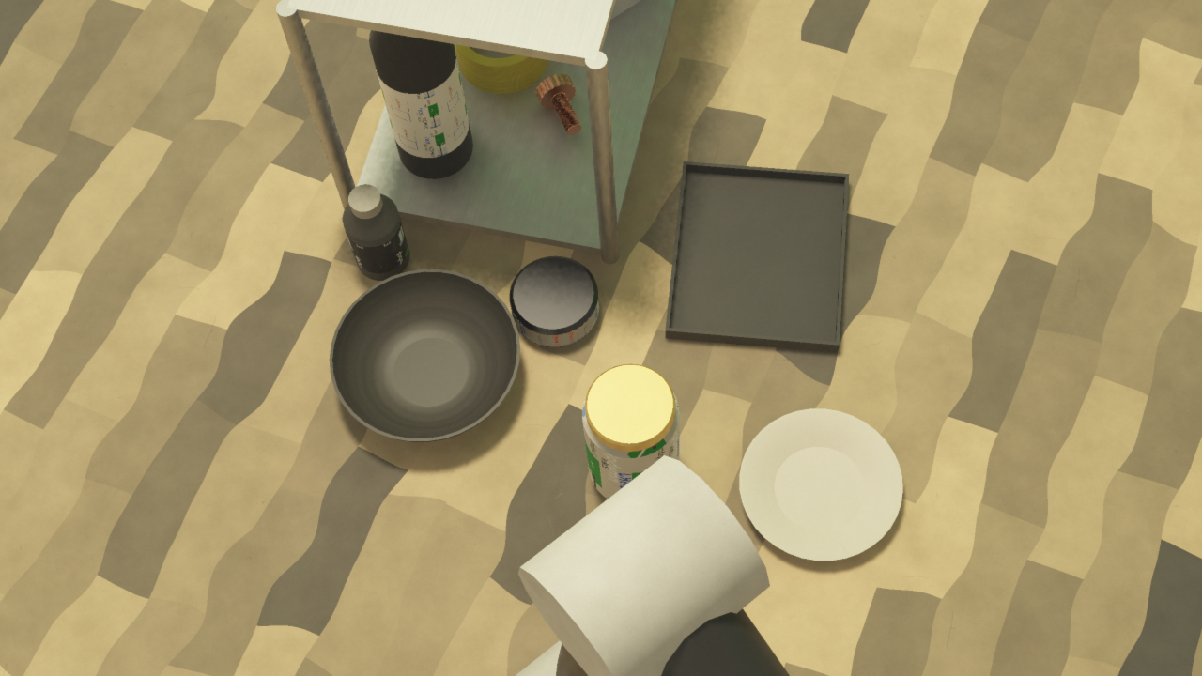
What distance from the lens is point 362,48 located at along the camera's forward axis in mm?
1808

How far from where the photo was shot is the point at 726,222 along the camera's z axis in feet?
5.556

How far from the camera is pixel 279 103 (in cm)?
178.1

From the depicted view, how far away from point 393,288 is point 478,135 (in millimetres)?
201

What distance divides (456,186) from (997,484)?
23.67 inches

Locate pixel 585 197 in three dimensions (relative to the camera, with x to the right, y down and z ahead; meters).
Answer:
(-0.015, -0.140, 1.702)

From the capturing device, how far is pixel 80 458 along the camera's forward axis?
5.286 feet

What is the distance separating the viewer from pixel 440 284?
1644 millimetres

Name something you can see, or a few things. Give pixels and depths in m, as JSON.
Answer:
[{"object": "tray", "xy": [759, 257], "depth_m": 1.674}, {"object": "bowl", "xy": [424, 355], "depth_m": 1.640}]

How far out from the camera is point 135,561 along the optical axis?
156.3 cm

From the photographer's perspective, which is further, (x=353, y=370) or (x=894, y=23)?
(x=894, y=23)

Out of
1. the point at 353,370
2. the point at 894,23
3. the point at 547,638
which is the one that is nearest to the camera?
the point at 547,638

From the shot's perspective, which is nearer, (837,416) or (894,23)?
(837,416)

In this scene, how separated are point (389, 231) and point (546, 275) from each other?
155mm

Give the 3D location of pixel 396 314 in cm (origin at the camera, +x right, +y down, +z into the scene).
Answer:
(-19.7, -2.2, 164.9)

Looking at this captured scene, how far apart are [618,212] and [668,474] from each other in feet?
2.460

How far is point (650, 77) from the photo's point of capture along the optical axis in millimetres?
1763

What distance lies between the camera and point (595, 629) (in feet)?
3.042
